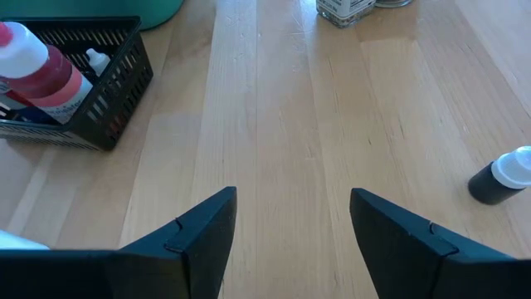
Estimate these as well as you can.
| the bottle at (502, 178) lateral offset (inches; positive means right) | +4.4 |
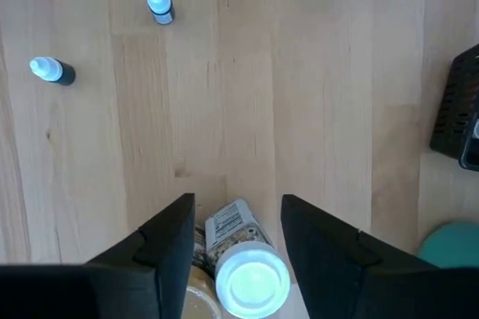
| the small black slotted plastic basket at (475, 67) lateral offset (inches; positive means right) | +7.9 |
